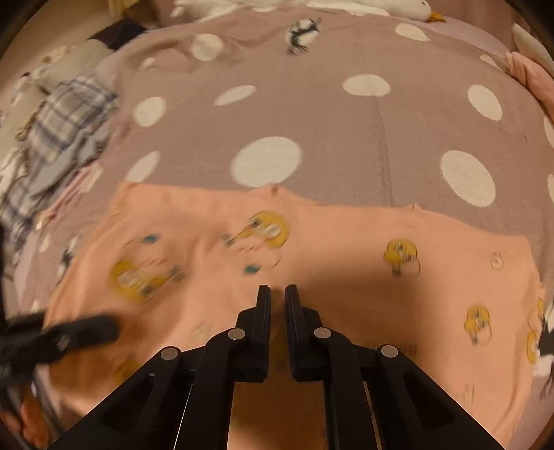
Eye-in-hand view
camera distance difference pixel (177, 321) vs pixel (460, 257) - 2.9 centimeters
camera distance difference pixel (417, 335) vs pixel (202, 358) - 3.0 centimeters
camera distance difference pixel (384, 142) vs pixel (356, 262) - 5.9 centimeters
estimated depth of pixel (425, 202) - 13.8 centimeters
